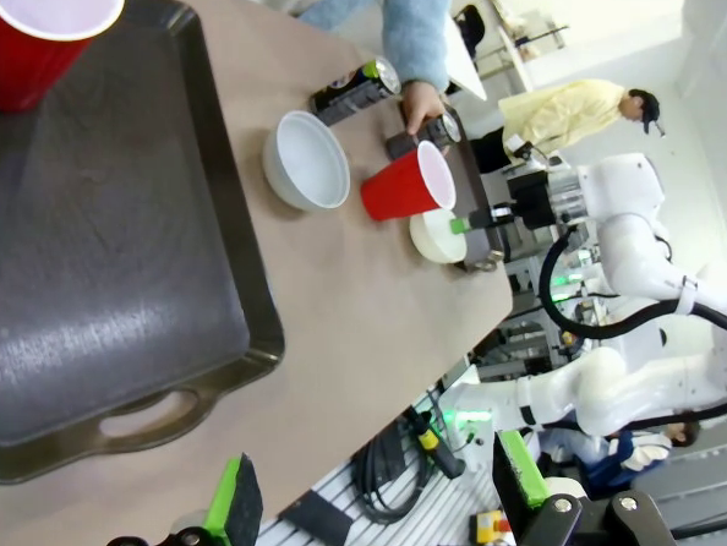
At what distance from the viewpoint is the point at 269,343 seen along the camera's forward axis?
39.2cm

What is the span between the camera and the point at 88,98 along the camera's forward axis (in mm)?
292

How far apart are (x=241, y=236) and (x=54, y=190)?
0.174 m

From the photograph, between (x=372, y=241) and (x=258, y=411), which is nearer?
(x=258, y=411)

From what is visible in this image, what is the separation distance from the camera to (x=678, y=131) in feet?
12.437

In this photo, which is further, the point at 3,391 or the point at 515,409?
the point at 515,409

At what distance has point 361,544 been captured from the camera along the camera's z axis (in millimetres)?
607

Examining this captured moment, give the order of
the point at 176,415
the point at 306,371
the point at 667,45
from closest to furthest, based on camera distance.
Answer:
the point at 176,415 → the point at 306,371 → the point at 667,45

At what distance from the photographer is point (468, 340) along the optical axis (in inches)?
29.72

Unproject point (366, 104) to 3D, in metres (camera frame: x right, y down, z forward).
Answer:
(0.005, -0.197, 0.496)

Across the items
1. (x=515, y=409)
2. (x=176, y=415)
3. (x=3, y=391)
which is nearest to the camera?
(x=3, y=391)

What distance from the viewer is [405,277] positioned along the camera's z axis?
635mm

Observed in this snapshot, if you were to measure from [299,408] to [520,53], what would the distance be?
180.54 inches

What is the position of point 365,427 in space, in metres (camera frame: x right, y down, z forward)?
(0.003, 0.176, 0.484)

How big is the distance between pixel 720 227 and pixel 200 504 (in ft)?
16.445

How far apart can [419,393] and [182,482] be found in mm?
352

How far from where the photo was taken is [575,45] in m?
3.690

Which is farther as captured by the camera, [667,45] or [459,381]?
[667,45]

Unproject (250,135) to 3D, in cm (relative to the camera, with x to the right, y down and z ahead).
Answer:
(-11.9, -14.7, 44.6)

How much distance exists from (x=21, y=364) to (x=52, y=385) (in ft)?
0.085

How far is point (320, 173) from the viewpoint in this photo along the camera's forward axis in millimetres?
497

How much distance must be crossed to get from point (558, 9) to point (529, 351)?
340.3cm

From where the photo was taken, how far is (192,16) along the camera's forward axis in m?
0.377
